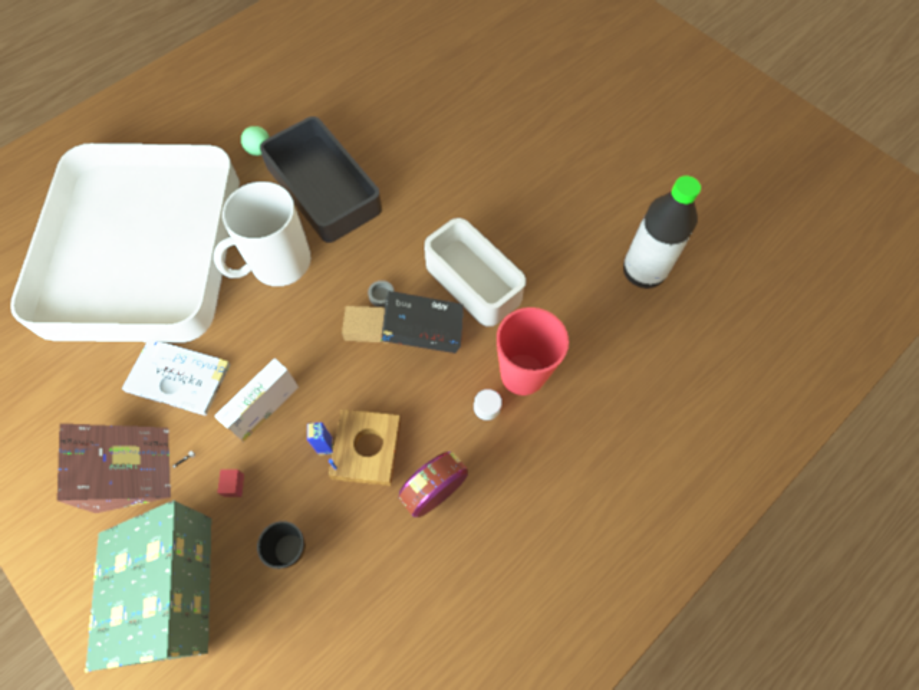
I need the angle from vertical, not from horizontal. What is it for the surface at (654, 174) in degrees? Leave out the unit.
90
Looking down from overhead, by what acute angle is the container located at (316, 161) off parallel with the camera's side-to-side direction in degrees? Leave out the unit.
53
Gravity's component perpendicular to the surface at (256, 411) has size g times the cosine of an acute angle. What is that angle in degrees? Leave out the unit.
89
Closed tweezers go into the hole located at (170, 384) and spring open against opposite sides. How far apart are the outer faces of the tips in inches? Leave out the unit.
1.2
